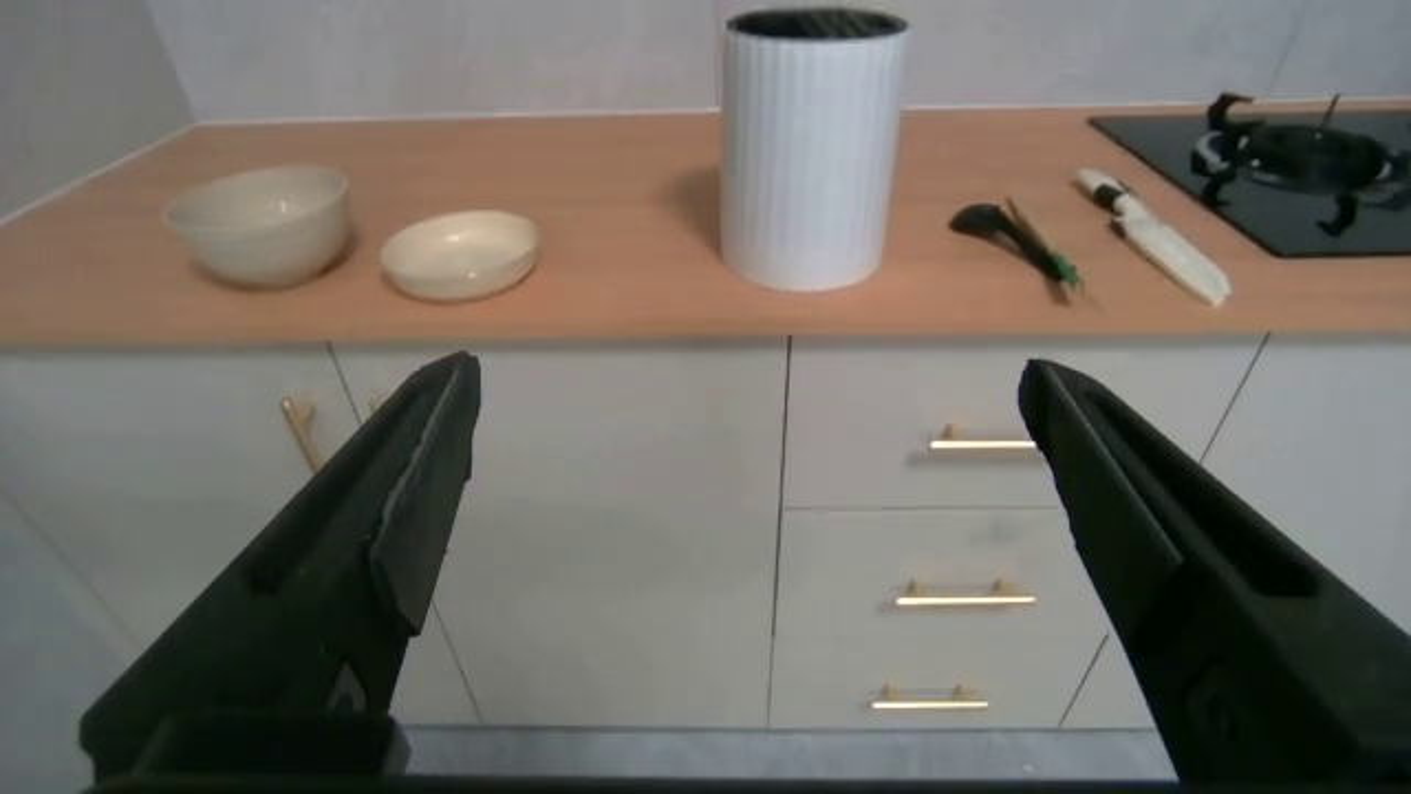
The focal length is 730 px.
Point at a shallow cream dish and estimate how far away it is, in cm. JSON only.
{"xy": [459, 252], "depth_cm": 65.3}
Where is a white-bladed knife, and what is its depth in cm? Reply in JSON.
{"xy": [1149, 234], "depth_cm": 63.9}
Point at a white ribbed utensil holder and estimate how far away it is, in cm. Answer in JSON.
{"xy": [814, 146], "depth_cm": 50.9}
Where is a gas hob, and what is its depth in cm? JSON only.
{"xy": [1279, 166], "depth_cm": 77.5}
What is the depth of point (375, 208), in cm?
75.0
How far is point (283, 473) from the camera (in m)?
0.696
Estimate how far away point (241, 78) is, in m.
1.016
